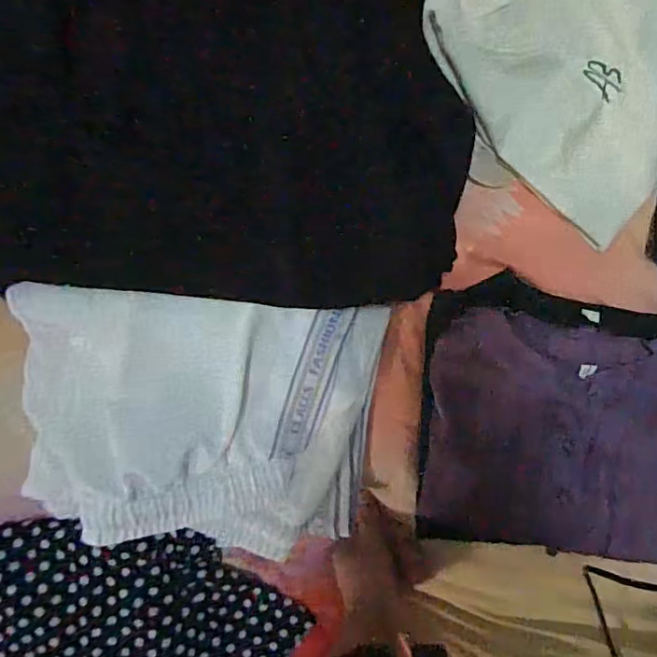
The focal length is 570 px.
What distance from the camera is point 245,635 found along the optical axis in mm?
536

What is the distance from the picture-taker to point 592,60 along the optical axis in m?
0.431

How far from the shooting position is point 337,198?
0.451 m

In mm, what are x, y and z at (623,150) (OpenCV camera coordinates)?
(250, -151, 445)

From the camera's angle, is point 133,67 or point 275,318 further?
point 275,318

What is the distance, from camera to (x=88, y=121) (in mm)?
419

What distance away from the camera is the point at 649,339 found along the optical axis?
44.7cm

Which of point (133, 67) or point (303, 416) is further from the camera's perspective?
point (303, 416)

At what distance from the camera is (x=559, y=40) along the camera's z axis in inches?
16.59

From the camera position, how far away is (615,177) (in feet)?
1.485

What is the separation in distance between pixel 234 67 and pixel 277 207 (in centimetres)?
9.9

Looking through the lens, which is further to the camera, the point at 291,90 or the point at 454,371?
the point at 454,371

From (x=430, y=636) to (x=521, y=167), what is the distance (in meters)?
0.438

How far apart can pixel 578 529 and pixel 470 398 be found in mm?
153

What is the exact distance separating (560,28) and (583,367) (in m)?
0.274

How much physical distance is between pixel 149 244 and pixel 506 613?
457 millimetres

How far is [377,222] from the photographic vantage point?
1.513 ft

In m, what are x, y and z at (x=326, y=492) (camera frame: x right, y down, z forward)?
(0.002, 0.144, 0.514)

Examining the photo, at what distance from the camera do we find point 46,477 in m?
0.507

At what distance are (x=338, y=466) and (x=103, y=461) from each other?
182 mm

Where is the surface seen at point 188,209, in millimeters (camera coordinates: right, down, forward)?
(-98, -88, 448)
